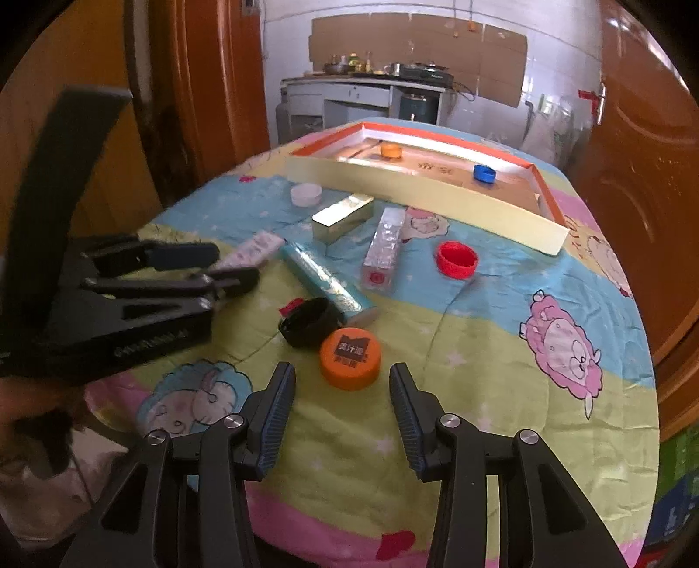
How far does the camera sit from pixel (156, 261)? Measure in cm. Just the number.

14.4

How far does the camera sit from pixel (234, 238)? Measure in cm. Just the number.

21.0

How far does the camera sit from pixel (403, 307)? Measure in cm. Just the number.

15.9

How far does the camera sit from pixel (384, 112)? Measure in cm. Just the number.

164.6

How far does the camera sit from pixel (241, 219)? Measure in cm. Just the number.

22.9

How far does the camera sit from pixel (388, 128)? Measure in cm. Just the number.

38.5

